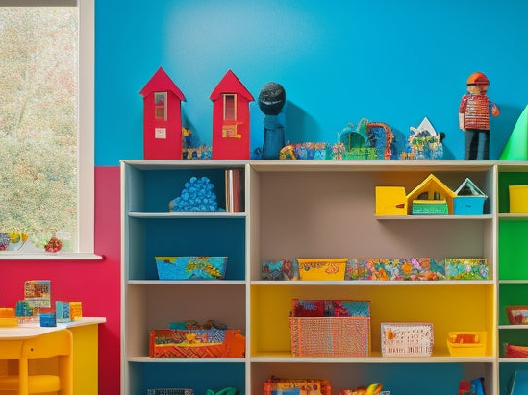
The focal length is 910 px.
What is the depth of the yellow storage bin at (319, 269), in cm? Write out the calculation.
Edge pixels: (297, 269), (346, 269)
Physical size ≈ 30.2 cm
Size in the image = 346 − 297 = 49 px
Depth = focal length × physical size / size in the image = 910 × 30.2 / 49 = 560.9 cm
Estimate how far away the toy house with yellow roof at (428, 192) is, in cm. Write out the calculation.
Edge pixels: (406, 195), (455, 195)
Physical size ≈ 30.0 cm
Size in the image = 455 − 406 = 49 px
Depth = focal length × physical size / size in the image = 910 × 30.0 / 49 = 557.1 cm
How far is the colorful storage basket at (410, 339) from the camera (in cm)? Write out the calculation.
Edge pixels: (380, 339), (433, 339)
Physical size ≈ 32.9 cm
Size in the image = 433 − 380 = 53 px
Depth = focal length × physical size / size in the image = 910 × 32.9 / 53 = 564.9 cm
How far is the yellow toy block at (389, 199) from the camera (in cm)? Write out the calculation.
Edge pixels: (375, 201), (407, 201)
Physical size ≈ 19.8 cm
Size in the image = 407 − 375 = 32 px
Depth = focal length × physical size / size in the image = 910 × 19.8 / 32 = 563.1 cm
